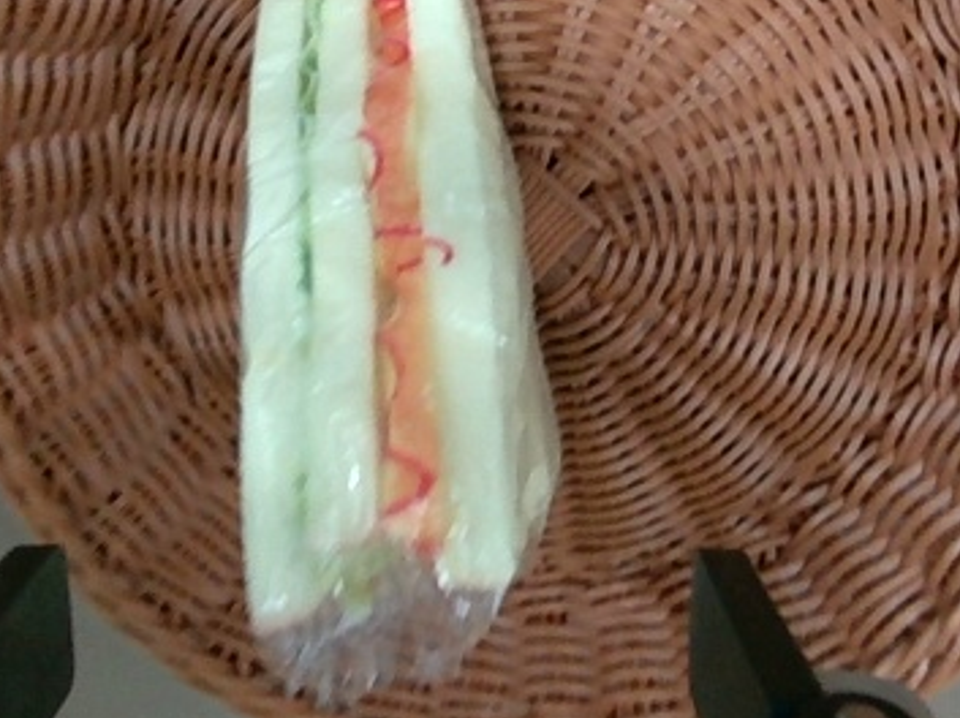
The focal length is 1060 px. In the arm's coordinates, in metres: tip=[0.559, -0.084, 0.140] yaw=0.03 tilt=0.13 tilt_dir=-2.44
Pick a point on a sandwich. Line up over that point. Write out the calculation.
Sandwich: at (376, 295)
Where the gripper would land: (404, 513)
Error right in the image ≈ -0.008 m
Error up in the image ≈ 0.030 m
Image right, in the arm's axes = (cos(yaw), sin(yaw)) = (cos(0.03), sin(0.03)) = (1.000, 0.030)
Image up, in the arm's axes = (-sin(yaw), cos(yaw)) = (-0.030, 1.000)
Move = error right · image right + error up · image up = -0.008 · (1.000, 0.030) + 0.030 · (-0.030, 1.000) = (-0.009, 0.030) m
Target = tip + move = (0.559, -0.084) + (-0.009, 0.030) = (0.550, -0.054) m
Length of the move = √((-0.009)² + 0.030²) = 0.031 m
Lined up before the move (within 0.02 m)? 0.031 ≥ 0.02, so no
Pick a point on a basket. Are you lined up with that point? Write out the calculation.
Basket: at (868, 240)
Where the gripper would land: (404, 513)
Error right in the image ≈ 0.103 m
Error up in the image ≈ 0.020 m
Image right, in the arm's axes = (cos(yaw), sin(yaw)) = (cos(0.03), sin(0.03)) = (1.000, 0.030)
Image up, in the arm's axes = (-sin(yaw), cos(yaw)) = (-0.030, 1.000)
Move = error right · image right + error up · image up = 0.103 · (1.000, 0.030) + 0.020 · (-0.030, 1.000) = (0.102, 0.023) m
Target = tip + move = (0.559, -0.084) + (0.102, 0.023) = (0.661, -0.061) m
Length of the move = √(0.102² + 0.023²) = 0.105 m
Lined up (within 0.02 m)? 0.105 ≥ 0.02, so no
